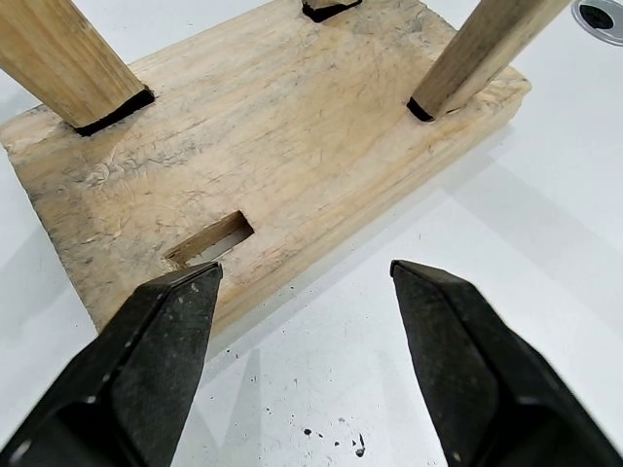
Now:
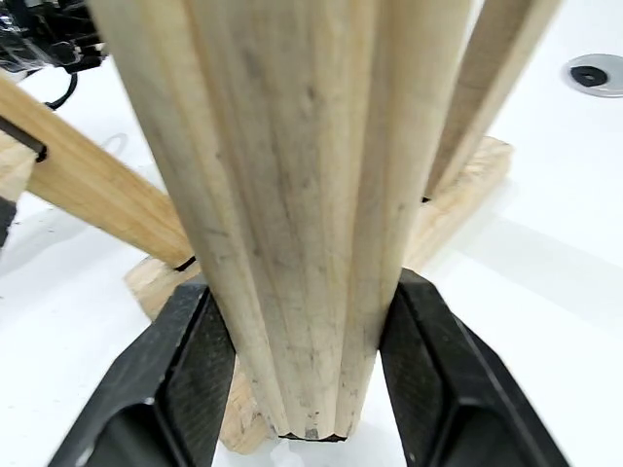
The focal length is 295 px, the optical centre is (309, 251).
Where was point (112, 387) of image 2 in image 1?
on the gripper
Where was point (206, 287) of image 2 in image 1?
on the gripper
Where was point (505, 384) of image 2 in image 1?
on the gripper
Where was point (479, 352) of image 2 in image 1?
on the gripper
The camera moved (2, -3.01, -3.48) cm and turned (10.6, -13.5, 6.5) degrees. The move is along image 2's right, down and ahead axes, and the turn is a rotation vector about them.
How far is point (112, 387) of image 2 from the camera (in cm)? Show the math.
Match in image 1: it moves with the camera, so can't triangulate
Depth by eye ~ 5.6 cm
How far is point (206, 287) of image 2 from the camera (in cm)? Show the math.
Match in image 1: it moves with the camera, so can't triangulate
Depth by eye ~ 7.3 cm
